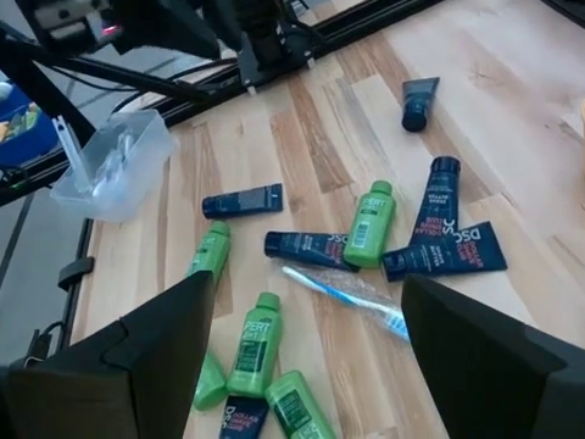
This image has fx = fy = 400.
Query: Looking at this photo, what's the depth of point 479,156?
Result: 0.440 metres
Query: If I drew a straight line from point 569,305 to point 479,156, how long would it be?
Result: 0.179 metres
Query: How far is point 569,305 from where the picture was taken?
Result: 0.327 metres
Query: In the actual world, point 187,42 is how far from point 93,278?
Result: 0.423 metres
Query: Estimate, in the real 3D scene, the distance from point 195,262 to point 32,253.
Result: 2.108 metres
